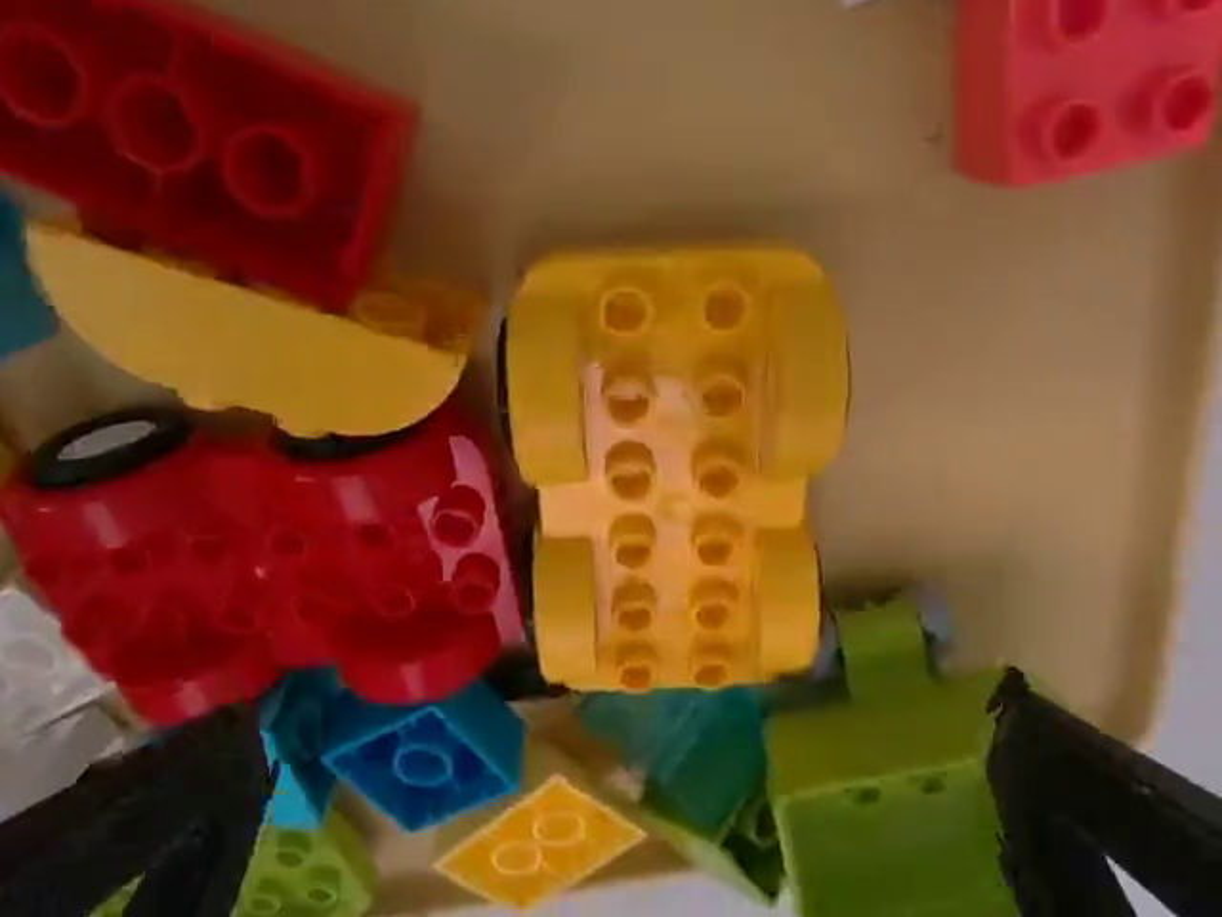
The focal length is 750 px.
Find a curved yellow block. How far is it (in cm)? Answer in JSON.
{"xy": [249, 341], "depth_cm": 11.7}
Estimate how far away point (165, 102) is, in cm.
10.8
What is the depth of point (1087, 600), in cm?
18.6
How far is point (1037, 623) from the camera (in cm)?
18.8
